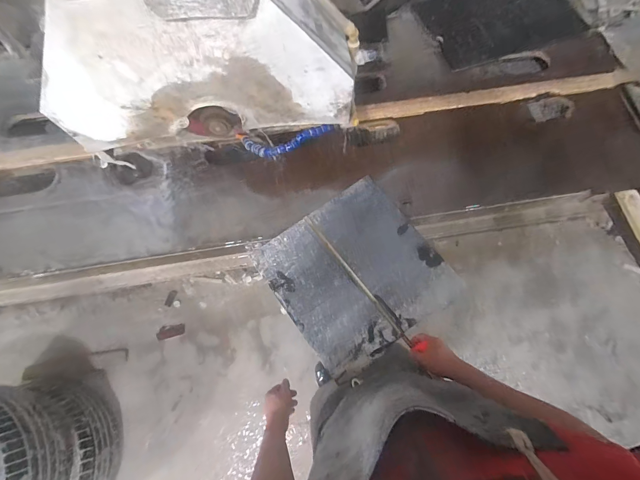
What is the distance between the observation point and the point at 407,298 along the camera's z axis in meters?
0.772

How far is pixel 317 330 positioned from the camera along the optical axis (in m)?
0.740

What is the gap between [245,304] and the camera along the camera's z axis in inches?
60.60

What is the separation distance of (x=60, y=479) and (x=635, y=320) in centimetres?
249.1

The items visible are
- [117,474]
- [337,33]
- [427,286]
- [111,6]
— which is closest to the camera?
[111,6]

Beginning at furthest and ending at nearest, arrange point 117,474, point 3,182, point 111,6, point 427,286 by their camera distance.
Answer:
point 117,474
point 3,182
point 427,286
point 111,6

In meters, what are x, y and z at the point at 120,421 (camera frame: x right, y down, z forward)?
(-0.894, 0.815, 1.326)

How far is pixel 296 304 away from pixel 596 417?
1582 mm

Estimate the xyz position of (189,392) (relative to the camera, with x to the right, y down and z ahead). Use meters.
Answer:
(-0.623, 0.726, 1.412)

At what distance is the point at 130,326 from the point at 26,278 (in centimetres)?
66.4

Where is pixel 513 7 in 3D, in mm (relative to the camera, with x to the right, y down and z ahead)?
(762, -917, 1166)

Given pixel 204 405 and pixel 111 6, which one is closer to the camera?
pixel 111 6

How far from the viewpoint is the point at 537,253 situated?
1570 mm

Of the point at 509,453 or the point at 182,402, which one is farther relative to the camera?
the point at 182,402

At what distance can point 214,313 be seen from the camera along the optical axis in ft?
4.982

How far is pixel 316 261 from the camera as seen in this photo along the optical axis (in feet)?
2.610

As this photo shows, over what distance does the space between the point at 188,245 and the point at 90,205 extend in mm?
319

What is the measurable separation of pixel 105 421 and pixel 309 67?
5.239 feet

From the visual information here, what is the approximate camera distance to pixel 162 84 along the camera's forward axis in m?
0.603

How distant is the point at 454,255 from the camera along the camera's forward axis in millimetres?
1484

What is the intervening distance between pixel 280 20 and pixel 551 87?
3.288ft

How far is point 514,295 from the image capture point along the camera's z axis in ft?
4.918

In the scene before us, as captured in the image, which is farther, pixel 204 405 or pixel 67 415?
pixel 204 405
